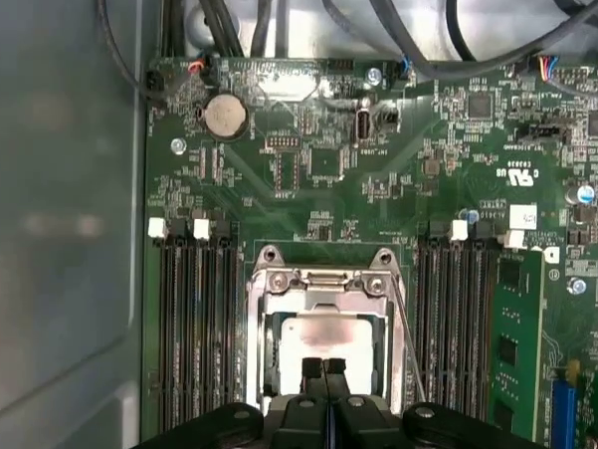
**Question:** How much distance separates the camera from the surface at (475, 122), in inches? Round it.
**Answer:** Around 7 in.

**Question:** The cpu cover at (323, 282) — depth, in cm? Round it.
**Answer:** Around 19 cm.

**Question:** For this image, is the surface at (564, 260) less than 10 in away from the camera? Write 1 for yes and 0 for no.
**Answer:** 1

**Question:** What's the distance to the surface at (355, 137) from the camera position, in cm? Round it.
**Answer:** Around 19 cm.

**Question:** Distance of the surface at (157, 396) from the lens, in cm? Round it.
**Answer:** Around 19 cm.

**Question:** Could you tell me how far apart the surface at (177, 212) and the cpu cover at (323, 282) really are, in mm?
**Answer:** Around 79 mm.

